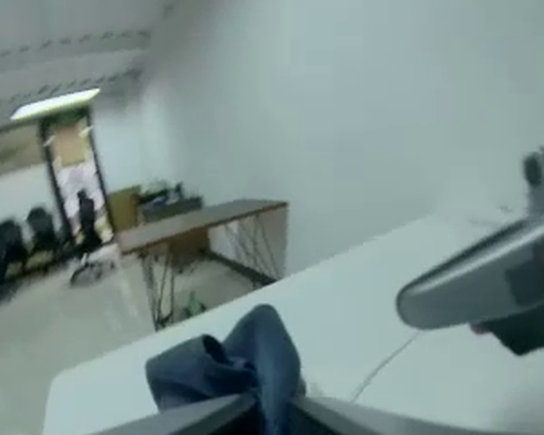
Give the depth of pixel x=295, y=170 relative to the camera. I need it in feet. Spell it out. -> five feet
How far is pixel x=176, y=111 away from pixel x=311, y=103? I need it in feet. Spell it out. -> seven feet
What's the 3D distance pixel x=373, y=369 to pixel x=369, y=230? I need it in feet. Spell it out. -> three feet
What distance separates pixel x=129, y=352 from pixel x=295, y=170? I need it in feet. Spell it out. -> four feet
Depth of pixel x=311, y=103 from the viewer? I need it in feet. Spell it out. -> four feet
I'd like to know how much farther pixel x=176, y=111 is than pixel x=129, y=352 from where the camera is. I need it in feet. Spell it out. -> eight feet
